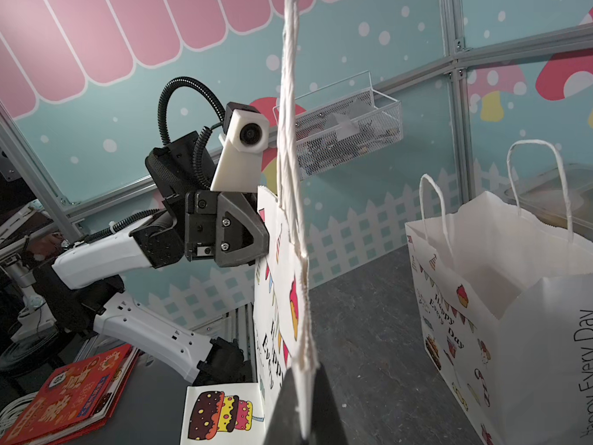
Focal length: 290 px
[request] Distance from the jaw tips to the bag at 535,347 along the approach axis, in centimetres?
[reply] 16.0 centimeters
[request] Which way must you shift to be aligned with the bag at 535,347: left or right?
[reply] right
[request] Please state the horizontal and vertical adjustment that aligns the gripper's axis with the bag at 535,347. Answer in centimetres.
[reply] right: 24.1 centimeters; down: 15.8 centimeters
